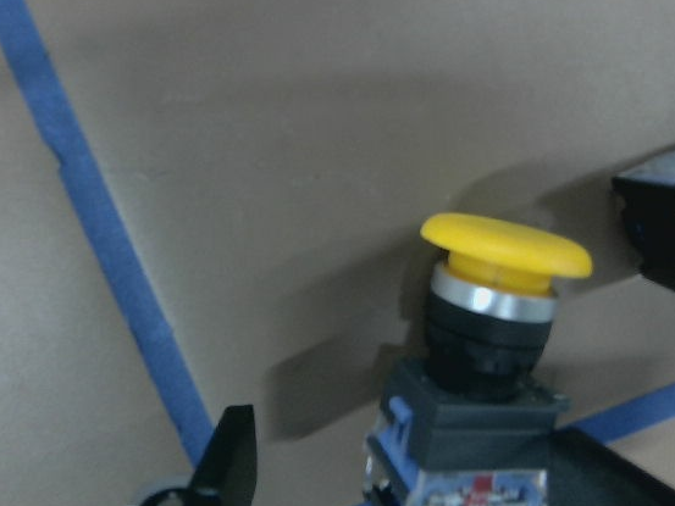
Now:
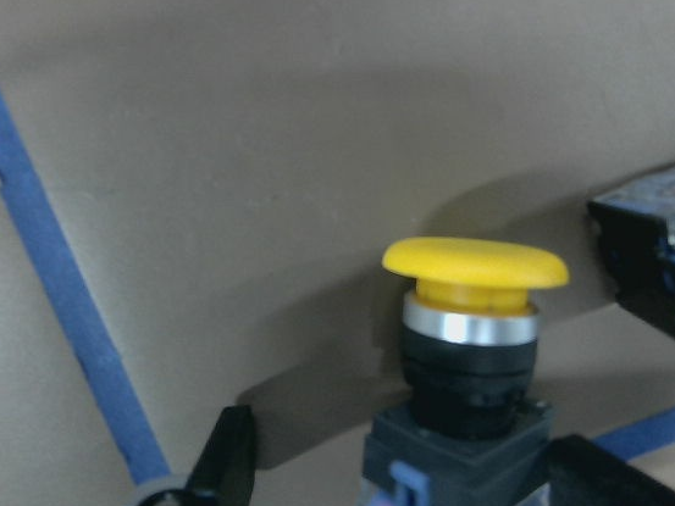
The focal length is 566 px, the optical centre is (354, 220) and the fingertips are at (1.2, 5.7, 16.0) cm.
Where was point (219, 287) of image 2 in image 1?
[265, 261]
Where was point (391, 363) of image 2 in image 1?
[415, 326]
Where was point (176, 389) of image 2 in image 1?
[224, 360]
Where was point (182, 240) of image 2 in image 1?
[230, 218]
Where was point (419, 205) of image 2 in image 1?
[452, 183]
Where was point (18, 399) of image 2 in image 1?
[76, 372]
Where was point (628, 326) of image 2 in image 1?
[650, 295]
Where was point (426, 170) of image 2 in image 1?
[458, 149]
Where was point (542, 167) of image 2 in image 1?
[568, 146]
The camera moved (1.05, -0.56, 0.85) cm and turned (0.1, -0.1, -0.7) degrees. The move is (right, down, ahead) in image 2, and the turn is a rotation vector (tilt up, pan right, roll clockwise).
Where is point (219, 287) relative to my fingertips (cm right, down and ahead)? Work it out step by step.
Match in image 1: (265, 261)
Lens distortion: small
Without the rotation = (265, 261) rotated by (-0.1, 0.1, 0.7) degrees = (266, 261)
Parallax in x = 266 − 219 = 47 px
Pixels from centre = 266 − 354 = -88 px
Depth = (focal length × move right − pixels from centre × move ahead) / parallax = (566 × 1.05 − (-88) × 0.85) / 47 = (594.3 − (-74.8)) / 47 = 669.1 / 47 = 14.2 cm
Right of the camera = (x − centre x) × depth / focal length = (219 − 354) × 14.2 / 566 = -3.4 cm
Down from the camera = (y − centre y) × depth / focal length = (287 − 220) × 14.2 / 566 = 1.7 cm
From the fingertips = (right, down, depth) − fingertips = (-3.4, 1.7, 14.2) − (1.2, 5.7, 16.0) = (-4.6, -4.0, -1.8) cm
Would closing now pinch that exact spot? no
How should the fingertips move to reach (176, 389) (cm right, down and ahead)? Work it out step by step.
Match in image 1: (224, 360)
Lens distortion: small
Without the rotation = (224, 360) rotated by (-0.1, 0.1, 0.7) degrees = (223, 359)
Parallax in x = 223 − 176 = 47 px
Pixels from centre = 223 − 354 = -131 px
Depth = (focal length × move right − pixels from centre × move ahead) / parallax = (566 × 1.05 − (-131) × 0.85) / 47 = (594.3 − (-111.35)) / 47 = 705.65 / 47 = 15.0 cm
Right of the camera = (x − centre x) × depth / focal length = (176 − 354) × 15.0 / 566 = -4.7 cm
Down from the camera = (y − centre y) × depth / focal length = (389 − 220) × 15.0 / 566 = 4.5 cm
From the fingertips = (right, down, depth) − fingertips = (-4.7, 4.5, 15.0) − (1.2, 5.7, 16.0) = (-5.9, -1.2, -1.0) cm
Would closing now pinch that exact spot? no
